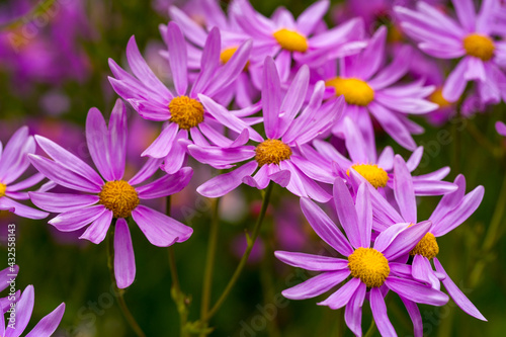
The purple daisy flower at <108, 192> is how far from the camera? 24.7 centimetres
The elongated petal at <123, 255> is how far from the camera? 24.4 centimetres
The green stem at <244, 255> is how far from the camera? 24.7 centimetres
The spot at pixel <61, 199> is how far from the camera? 24.3 centimetres
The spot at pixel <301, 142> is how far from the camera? 25.9 centimetres
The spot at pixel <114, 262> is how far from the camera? 24.3 centimetres
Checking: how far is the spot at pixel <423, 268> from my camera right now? 23.4 centimetres
